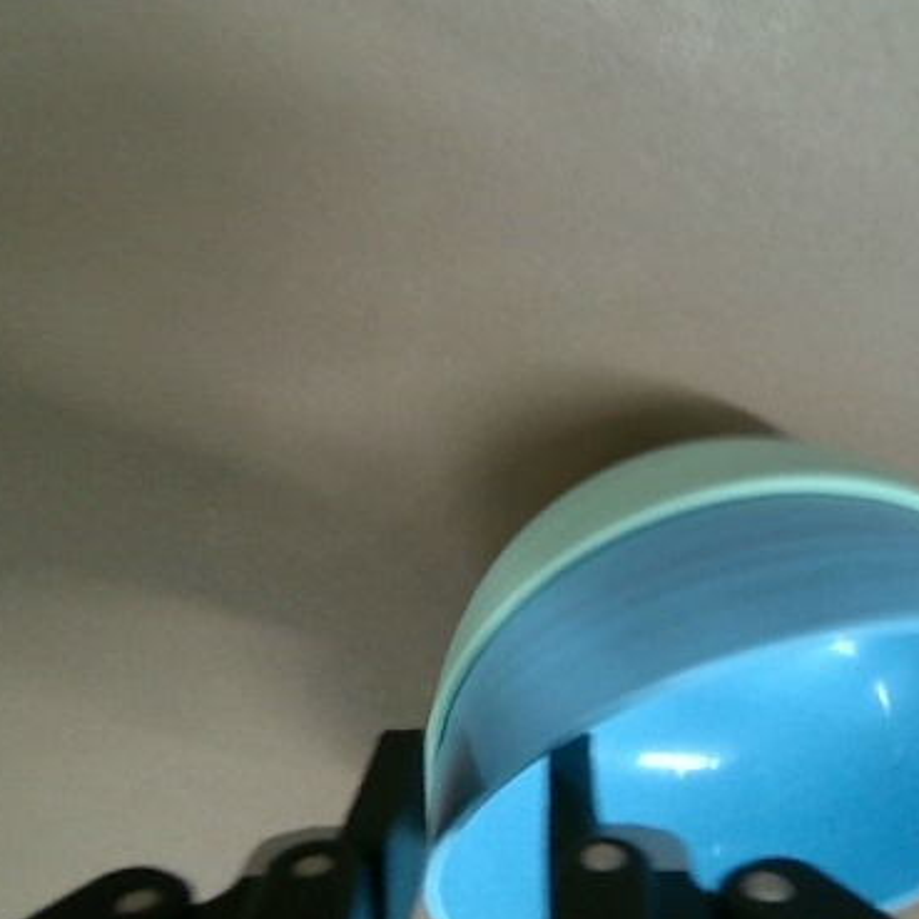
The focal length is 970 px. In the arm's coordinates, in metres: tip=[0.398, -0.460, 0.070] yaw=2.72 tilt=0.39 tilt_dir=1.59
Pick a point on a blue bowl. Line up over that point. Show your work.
Blue bowl: pixel (748, 596)
Spot straight below the gripper: (448, 545)
Gap right in the image ≈ 0.044 m
Gap up in the image ≈ 0.035 m (measured parallel to the ground, though from here the point appears below the landing spot)
Image right, in the arm's axes = (cos(yaw), sin(yaw)) = (cos(2.72), sin(2.72)) = (-0.912, 0.409)
Image up, in the arm's axes = (-sin(yaw), cos(yaw)) = (-0.409, -0.912)
Move = gap right · image right + gap up · image up = 0.044 · (-0.912, 0.409) + 0.035 · (-0.409, -0.912) = (-0.054, -0.014) m
Target = tip + move = (0.398, -0.460) + (-0.054, -0.014) = (0.344, -0.474) m
Distance to move = √((-0.054)² + (-0.014)²) = 0.056 m
Lined up before the move (within 0.02 m)? 0.056 ≥ 0.02, so no
